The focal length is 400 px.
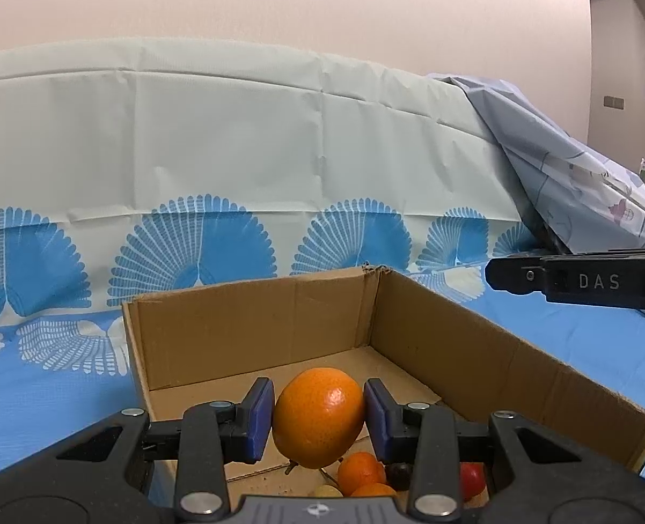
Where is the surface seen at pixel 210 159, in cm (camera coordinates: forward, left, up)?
(58.9, 17.2, 16.0)

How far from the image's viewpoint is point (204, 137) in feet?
1.902

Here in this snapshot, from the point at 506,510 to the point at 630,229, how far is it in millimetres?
999

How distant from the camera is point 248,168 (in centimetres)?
62.6

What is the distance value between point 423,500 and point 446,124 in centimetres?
92.5

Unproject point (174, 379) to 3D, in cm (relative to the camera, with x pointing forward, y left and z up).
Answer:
(37.1, 15.0, -11.7)

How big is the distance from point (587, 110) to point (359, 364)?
6.632 feet

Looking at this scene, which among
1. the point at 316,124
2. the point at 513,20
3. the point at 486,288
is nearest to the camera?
the point at 316,124

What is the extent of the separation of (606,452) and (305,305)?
0.325m

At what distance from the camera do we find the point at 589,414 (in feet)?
0.804

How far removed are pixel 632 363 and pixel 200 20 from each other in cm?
100.5

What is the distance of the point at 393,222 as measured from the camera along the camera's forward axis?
31.13 inches

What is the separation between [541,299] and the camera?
74.7 centimetres

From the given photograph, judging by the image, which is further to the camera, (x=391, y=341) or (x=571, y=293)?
(x=391, y=341)

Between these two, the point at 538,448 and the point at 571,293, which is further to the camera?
the point at 571,293

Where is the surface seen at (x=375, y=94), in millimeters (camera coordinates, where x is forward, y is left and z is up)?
(751, -107, 340)

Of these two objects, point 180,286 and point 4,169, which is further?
point 180,286

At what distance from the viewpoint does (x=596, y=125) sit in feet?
7.802

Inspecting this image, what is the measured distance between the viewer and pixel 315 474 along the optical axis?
289mm

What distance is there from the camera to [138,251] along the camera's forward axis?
53.6 centimetres

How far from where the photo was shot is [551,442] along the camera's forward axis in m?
0.073

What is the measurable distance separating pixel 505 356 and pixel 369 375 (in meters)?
0.157

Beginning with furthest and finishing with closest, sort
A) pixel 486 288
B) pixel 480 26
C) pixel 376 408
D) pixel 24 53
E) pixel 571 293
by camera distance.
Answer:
pixel 480 26, pixel 486 288, pixel 24 53, pixel 571 293, pixel 376 408
